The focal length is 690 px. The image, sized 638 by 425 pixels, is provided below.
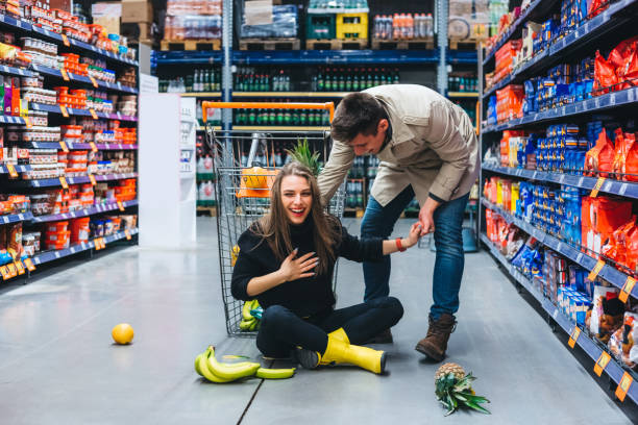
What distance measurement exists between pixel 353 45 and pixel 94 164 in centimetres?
509

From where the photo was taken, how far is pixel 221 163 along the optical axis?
3.47 m

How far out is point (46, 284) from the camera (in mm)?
4969

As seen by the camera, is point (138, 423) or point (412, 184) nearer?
point (138, 423)

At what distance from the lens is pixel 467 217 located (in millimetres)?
10648

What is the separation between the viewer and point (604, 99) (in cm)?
282

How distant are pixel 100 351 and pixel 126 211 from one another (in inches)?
174

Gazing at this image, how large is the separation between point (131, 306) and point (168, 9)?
22.9 ft

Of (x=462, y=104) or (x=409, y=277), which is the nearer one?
(x=409, y=277)

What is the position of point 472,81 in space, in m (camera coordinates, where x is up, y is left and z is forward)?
(1.95, -2.30, 10.32)

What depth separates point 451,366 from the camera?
101 inches

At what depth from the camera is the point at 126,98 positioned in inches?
282

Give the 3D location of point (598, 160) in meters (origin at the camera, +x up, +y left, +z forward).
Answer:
(0.23, -1.24, 3.07)

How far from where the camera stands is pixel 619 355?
2.56m

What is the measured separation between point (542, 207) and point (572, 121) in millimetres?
651

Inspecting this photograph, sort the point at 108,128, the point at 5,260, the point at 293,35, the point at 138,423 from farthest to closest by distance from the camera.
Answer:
the point at 293,35 > the point at 108,128 > the point at 5,260 > the point at 138,423

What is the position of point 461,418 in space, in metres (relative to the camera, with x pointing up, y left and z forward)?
(-0.71, -0.49, 2.38)

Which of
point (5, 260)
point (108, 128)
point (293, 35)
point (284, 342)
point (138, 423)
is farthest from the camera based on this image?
point (293, 35)

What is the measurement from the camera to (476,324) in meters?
3.81

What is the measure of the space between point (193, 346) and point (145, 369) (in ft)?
1.30

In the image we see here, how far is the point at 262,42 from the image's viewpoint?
10203 millimetres

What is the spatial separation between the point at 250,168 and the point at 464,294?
206 cm

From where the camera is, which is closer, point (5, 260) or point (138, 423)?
point (138, 423)
